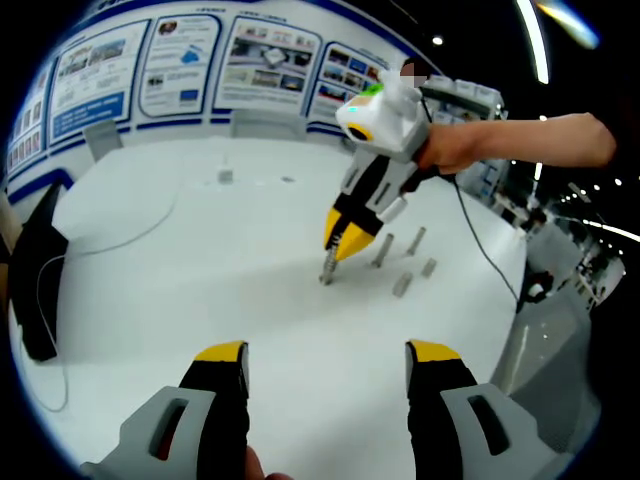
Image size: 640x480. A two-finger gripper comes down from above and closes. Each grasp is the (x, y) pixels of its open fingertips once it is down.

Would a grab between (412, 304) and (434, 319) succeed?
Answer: No

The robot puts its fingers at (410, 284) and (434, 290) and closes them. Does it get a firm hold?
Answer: No

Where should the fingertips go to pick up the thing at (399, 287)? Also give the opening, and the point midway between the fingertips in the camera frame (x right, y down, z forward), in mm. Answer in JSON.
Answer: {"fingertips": [[392, 278], [412, 293]], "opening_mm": 39, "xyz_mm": [118, 61, 297]}

